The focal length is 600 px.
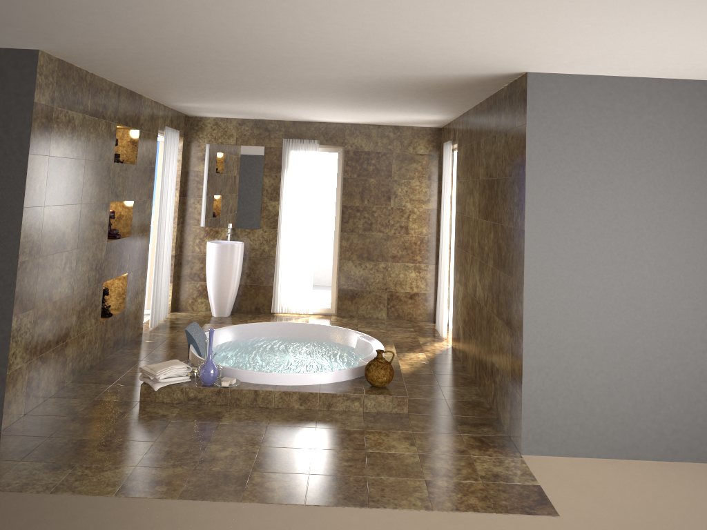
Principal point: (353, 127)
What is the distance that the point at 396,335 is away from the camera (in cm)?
680

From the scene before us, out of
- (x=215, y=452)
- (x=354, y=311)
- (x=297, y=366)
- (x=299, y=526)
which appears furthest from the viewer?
(x=354, y=311)

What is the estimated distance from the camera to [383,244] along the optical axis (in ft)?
25.4

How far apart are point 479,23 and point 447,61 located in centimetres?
92

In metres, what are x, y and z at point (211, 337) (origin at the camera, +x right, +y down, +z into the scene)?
(-1.08, 1.60, 4.56)

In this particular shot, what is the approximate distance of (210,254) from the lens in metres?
7.31

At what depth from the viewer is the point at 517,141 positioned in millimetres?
4248

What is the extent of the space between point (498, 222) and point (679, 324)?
1.38 metres

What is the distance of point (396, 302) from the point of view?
766 centimetres

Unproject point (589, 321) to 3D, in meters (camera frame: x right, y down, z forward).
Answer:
(1.55, 1.27, 3.92)

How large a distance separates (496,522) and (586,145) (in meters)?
2.30

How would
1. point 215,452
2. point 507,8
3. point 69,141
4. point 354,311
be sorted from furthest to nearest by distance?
point 354,311 → point 69,141 → point 215,452 → point 507,8

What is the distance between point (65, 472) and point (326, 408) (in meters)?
1.80

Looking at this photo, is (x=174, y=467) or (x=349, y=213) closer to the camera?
(x=174, y=467)

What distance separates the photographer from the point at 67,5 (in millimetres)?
2976

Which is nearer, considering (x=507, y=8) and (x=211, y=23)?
(x=507, y=8)

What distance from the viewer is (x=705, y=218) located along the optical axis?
3.99 metres

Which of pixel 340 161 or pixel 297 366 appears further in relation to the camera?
pixel 340 161

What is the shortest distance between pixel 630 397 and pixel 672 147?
166 cm

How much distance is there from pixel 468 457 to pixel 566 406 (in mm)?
717

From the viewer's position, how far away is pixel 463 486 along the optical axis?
11.1 feet

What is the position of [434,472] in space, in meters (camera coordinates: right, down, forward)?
(0.48, 2.05, 3.54)

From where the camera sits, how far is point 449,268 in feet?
24.6
